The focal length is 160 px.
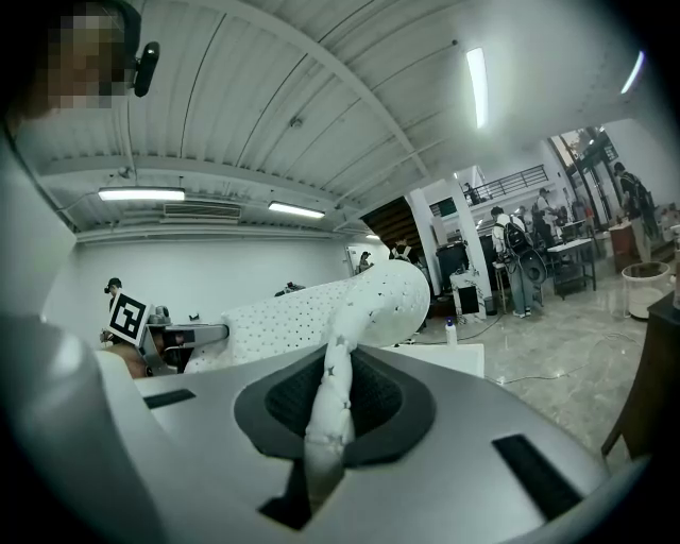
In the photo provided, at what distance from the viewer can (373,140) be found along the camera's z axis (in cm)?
182.2

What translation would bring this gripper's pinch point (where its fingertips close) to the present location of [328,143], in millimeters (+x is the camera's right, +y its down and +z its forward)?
(-166, -1650, 1644)

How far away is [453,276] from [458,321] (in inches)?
27.79

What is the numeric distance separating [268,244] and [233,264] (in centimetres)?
92.2

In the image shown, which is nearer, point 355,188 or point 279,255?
point 355,188

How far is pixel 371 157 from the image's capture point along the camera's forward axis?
2.173 metres

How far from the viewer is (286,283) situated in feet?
12.018

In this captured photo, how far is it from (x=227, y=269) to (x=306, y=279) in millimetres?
1874

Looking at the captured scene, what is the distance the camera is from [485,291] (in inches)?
83.23

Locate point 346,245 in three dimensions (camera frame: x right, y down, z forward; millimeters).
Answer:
(151, -774, 5347)

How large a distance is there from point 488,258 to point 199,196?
15.463ft

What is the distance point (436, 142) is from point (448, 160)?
0.925 m

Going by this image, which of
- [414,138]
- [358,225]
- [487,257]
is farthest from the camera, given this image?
[358,225]

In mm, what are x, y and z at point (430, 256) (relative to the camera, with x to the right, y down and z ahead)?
(1790, -252, 3018)

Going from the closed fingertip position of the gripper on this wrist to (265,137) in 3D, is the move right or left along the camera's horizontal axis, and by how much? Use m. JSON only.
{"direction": "left", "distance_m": 0.850}

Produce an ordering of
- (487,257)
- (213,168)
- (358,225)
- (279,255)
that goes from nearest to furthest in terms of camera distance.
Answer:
(213,168)
(487,257)
(279,255)
(358,225)

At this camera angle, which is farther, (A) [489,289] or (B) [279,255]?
(B) [279,255]

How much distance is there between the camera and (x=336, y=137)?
1.666 metres

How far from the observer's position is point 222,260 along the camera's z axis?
2.739 meters

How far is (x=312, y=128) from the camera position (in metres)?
1.450

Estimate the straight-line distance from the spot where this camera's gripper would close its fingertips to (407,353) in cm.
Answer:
106.5

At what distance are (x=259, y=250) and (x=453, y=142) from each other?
13.858ft

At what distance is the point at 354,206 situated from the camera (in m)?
3.457

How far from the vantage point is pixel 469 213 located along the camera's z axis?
2.224 metres

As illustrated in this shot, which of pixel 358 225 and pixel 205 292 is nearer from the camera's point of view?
pixel 205 292

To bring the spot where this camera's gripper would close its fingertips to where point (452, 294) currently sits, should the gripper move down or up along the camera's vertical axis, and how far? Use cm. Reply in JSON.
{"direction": "down", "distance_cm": 43.4}

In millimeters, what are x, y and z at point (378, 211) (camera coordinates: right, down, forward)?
(925, -1453, 3916)
